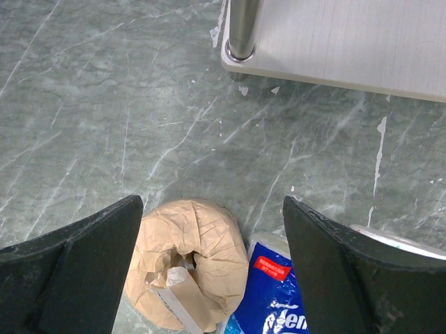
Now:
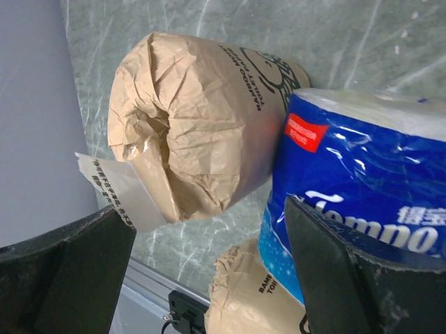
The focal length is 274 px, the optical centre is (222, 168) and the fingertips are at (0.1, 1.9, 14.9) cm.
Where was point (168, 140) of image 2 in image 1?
[203, 273]
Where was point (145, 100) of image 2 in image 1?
[187, 245]
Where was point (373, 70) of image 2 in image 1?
[269, 219]
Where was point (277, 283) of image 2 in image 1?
out of view
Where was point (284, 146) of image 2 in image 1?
[255, 275]
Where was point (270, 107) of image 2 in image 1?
[247, 250]
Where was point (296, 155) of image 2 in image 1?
[267, 282]
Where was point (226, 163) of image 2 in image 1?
[239, 288]
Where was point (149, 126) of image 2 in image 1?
[169, 258]
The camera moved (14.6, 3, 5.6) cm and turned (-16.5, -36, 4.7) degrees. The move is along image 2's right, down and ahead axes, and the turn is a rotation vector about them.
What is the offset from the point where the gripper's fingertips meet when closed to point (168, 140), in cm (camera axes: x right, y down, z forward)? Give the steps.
Same point in image 1: (203, 273)
Lens distortion: small
Without the rotation = (203, 273) rotated by (16.5, 36, -4.7) degrees = (396, 191)
Parallax in x = 396 - 168 = 228 px
Pixels from centre = 396 - 222 = 174 px
Depth = (focal length * move right - pixels from centre * move ahead) / parallax = (274 * 14.6 - 174 * 5.6) / 228 = (4000.4 - 974.4) / 228 = 3026 / 228 = 13.3 cm
Right of the camera = (x - centre x) * depth / focal length = (168 - 222) * 13.3 / 274 = -2.6 cm
Down from the camera = (y - centre y) * depth / focal length = (140 - 168) * 13.3 / 274 = -1.4 cm
Offset = (right, down, depth) - fingertips = (-2.6, -1.4, 13.3) - (0.1, 1.9, 14.9) = (-2.7, -3.3, -1.6) cm
Would closing now pinch that exact spot? no
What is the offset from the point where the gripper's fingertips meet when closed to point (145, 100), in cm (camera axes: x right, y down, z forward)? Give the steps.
Same point in image 1: (187, 245)
Lens distortion: small
Without the rotation = (187, 245) rotated by (16.5, 36, -4.7) degrees = (375, 161)
Parallax in x = 375 - 145 = 230 px
Pixels from centre = 375 - 222 = 153 px
Depth = (focal length * move right - pixels from centre * move ahead) / parallax = (274 * 14.6 - 153 * 5.6) / 230 = (4000.4 - 856.8) / 230 = 3143.6 / 230 = 13.7 cm
Right of the camera = (x - centre x) * depth / focal length = (145 - 222) * 13.7 / 274 = -3.8 cm
Down from the camera = (y - centre y) * depth / focal length = (100 - 168) * 13.7 / 274 = -3.4 cm
Offset = (right, down, depth) - fingertips = (-3.8, -3.4, 13.7) - (0.1, 1.9, 14.9) = (-3.9, -5.3, -1.2) cm
Would closing now pinch that exact spot? no
